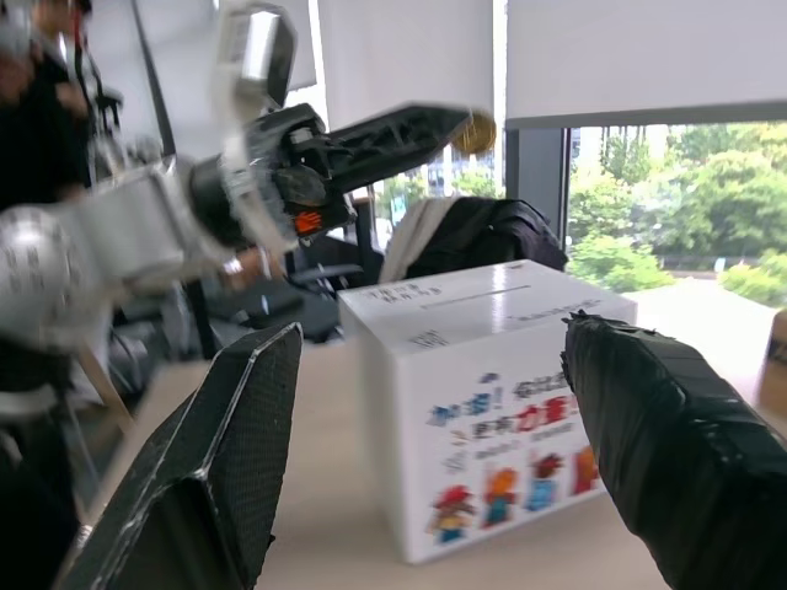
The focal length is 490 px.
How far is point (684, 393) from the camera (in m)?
0.067
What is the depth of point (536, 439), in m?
0.271
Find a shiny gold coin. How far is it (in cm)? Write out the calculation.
Location: (474, 133)
Edges: (462, 156), (492, 115)
Apparent size = sqrt((492 - 462)^2 + (156 - 115)^2) = 51 px
Physical size: about 2.7 cm
Distance from the camera = focal length * physical size / apparent size = 490 * 2.7 / 51 = 25.9 cm
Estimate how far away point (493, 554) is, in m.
0.281
